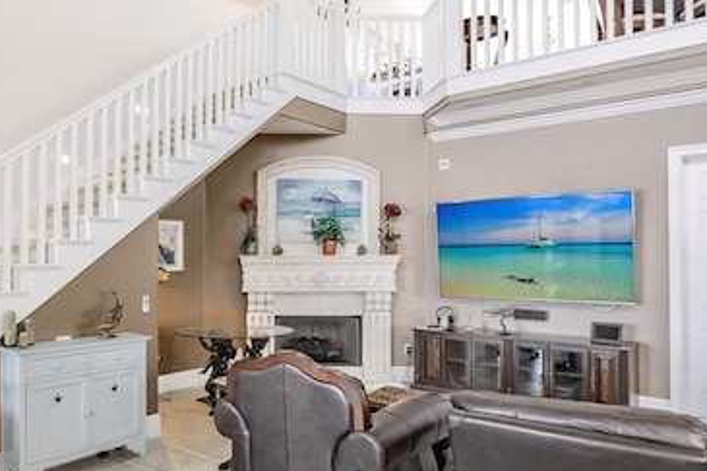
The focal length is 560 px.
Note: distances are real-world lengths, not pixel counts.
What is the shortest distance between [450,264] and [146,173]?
3.61m

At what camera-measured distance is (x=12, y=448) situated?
3352 mm

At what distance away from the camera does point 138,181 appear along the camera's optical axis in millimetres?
4444

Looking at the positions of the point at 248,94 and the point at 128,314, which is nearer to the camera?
the point at 128,314

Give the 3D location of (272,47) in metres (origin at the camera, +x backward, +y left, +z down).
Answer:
(-5.99, 0.90, -1.99)

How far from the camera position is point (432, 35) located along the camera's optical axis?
6.59 metres

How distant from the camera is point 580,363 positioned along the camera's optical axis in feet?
18.7

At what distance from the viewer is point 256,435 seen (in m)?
3.22

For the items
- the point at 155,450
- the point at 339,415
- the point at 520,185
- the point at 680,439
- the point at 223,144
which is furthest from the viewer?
the point at 520,185

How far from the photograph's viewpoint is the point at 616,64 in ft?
17.2

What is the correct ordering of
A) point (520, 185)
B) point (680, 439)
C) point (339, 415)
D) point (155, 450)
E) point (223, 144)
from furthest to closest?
point (520, 185) > point (223, 144) > point (155, 450) > point (339, 415) > point (680, 439)

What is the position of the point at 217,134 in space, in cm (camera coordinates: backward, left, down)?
(-506, 126, -92)

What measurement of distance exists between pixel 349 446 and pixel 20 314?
235 cm

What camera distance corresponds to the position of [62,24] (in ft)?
16.5

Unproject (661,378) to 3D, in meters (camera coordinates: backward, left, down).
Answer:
(-5.78, -2.78, 1.34)

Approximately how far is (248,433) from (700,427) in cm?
215

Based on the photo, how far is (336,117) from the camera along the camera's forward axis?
673cm

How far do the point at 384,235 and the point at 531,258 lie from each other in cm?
158

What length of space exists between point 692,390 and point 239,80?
5051 mm

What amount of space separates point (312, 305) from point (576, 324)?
2.71 metres

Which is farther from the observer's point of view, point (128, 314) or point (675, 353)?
point (675, 353)

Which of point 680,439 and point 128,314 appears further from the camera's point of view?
point 128,314

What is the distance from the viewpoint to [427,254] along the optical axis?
687 centimetres
